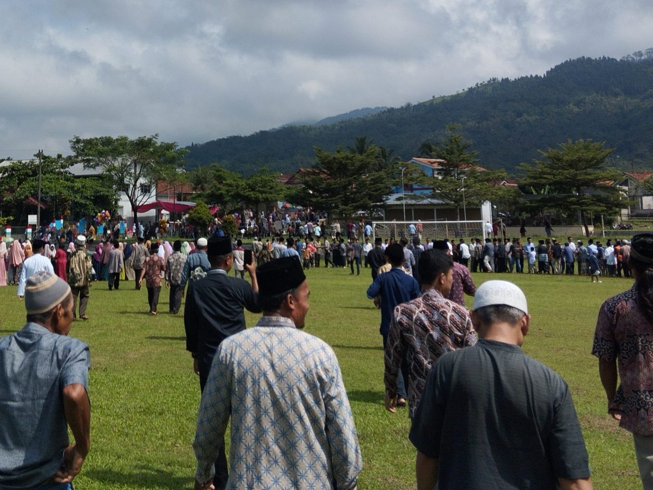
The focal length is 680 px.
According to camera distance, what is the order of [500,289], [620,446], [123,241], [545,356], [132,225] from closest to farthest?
[500,289] < [620,446] < [545,356] < [123,241] < [132,225]

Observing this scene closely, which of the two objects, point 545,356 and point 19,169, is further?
point 19,169

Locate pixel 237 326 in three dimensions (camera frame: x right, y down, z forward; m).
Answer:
(-0.72, 0.67, 5.55)

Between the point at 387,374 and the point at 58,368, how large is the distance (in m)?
2.50

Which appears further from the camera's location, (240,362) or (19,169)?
(19,169)

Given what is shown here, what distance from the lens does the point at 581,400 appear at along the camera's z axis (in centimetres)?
836

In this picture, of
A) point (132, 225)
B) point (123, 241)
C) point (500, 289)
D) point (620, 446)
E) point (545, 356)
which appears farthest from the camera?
point (132, 225)

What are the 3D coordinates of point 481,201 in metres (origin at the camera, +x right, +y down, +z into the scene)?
(12.87, -3.61, 56.62)

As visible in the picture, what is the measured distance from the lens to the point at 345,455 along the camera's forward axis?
9.72 feet

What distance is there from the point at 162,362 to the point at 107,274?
56.1 feet

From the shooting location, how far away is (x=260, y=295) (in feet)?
10.5

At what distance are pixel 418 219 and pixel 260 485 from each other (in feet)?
196

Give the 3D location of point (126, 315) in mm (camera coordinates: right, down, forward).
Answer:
(-4737, 1670, 16025)

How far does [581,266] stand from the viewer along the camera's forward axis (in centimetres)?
3225

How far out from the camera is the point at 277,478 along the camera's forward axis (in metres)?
2.92

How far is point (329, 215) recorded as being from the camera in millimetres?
55829

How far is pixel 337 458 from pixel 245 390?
50cm

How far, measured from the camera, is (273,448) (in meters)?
2.95

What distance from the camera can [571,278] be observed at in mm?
29958

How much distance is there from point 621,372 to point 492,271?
30032 millimetres

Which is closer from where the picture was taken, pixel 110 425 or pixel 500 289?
pixel 500 289

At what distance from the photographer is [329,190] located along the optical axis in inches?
2169

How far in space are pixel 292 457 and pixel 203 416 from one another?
0.47m
